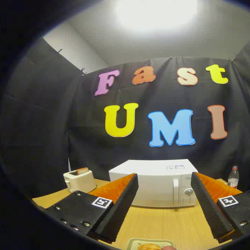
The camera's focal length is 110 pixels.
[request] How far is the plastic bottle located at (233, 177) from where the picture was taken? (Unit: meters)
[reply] Somewhere near 0.294 m.
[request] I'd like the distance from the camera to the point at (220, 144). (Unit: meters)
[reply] Looks like 0.588 m.
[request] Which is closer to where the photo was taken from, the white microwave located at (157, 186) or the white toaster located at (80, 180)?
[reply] The nearer one is the white microwave.
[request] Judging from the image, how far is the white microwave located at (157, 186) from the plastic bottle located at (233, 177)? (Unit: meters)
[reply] ~0.386 m
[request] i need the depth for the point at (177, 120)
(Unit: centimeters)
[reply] Looks like 76.7 cm.
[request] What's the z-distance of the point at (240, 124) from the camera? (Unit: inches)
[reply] I'd estimate 20.4 in.
